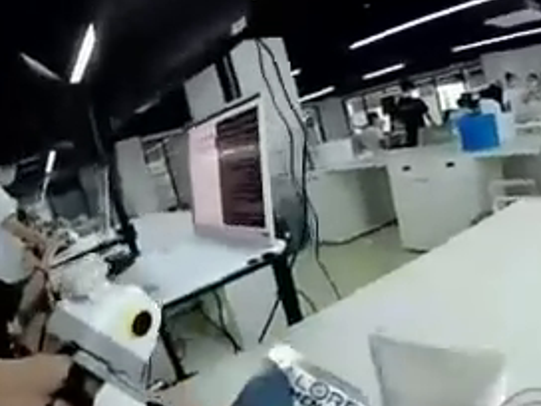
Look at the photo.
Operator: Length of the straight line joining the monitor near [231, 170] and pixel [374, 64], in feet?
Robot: approx. 16.8 feet
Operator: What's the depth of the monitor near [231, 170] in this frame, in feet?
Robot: approx. 2.4 feet
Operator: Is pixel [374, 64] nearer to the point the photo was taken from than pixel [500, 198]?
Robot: nope
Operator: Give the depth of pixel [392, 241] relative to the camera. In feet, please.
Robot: approx. 11.7 feet
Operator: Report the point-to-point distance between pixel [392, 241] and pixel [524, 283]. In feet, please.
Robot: approx. 10.1 feet
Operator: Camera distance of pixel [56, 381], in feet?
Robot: approx. 0.8 feet
